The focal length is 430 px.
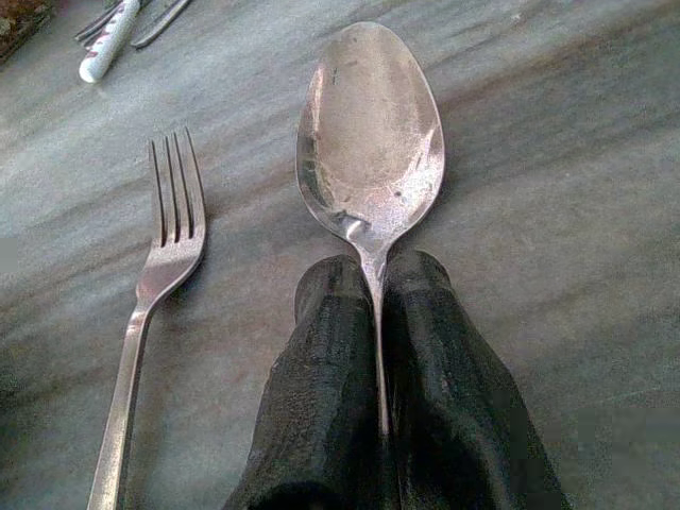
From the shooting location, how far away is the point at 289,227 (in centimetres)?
11.3

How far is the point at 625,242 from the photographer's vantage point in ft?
0.268

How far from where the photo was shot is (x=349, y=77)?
0.412 feet

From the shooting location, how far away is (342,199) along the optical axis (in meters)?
0.121

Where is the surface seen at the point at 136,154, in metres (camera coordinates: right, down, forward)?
(-0.079, -0.037, 0.168)

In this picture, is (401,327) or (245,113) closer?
(401,327)

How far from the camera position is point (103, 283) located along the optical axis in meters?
0.133

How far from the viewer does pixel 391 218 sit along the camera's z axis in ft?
0.370

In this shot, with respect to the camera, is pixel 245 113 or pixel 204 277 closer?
pixel 204 277

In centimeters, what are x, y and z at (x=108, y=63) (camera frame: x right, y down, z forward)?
(-12.2, -9.9, 23.0)

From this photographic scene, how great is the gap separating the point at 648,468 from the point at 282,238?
8.6 centimetres

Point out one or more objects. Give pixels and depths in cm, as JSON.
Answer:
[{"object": "spoon", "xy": [369, 133], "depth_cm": 12.2}]

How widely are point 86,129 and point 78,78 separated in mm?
63

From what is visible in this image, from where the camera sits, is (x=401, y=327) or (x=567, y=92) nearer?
(x=401, y=327)

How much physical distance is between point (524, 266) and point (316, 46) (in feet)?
0.372

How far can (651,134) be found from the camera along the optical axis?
91mm

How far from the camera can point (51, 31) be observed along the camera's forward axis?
306 mm

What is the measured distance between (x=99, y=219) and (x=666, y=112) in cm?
16.9
